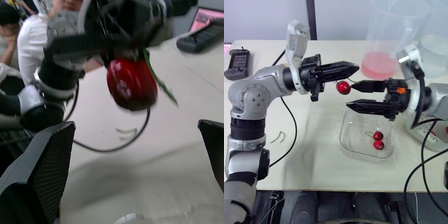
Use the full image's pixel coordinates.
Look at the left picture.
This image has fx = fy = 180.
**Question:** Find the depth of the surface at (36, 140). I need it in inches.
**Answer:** 2.9 inches

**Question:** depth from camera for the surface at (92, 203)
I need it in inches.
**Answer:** 11.9 inches

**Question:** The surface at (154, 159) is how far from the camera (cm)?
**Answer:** 32.0 centimetres

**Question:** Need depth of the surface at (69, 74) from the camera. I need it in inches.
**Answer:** 10.6 inches

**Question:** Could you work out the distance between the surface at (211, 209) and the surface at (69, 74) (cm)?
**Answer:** 26.8 centimetres

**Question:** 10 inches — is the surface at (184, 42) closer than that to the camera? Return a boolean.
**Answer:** false

